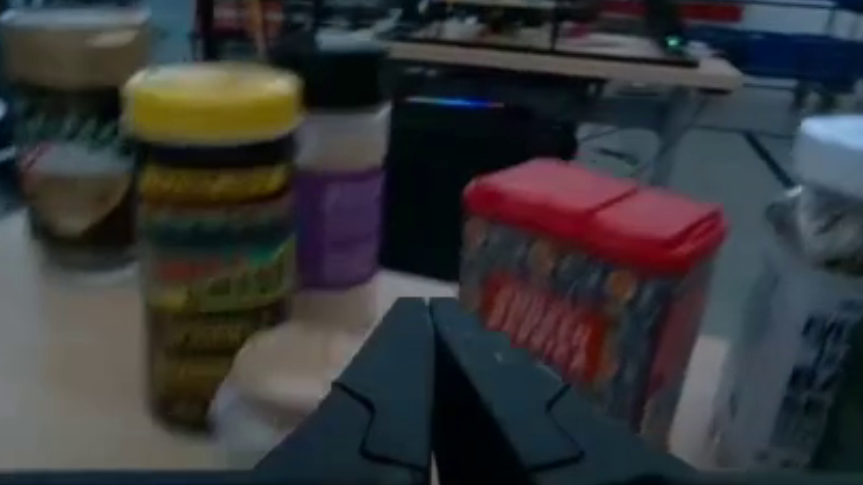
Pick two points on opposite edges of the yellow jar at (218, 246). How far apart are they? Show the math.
True size: about 4.4 cm
Edge pixels: (139, 246), (295, 246)
Apparent size = 295 - 139 = 156 px
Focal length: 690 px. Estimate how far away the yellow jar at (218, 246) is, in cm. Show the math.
Distance from the camera = focal length * true size / apparent size = 690 * 4.4 / 156 = 19.5 cm
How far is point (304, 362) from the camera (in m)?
0.148
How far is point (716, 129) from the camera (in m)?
4.183
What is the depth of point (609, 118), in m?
2.429
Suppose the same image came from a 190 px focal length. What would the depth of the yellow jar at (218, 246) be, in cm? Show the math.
Distance from the camera = focal length * true size / apparent size = 190 * 4.4 / 156 = 5.4 cm
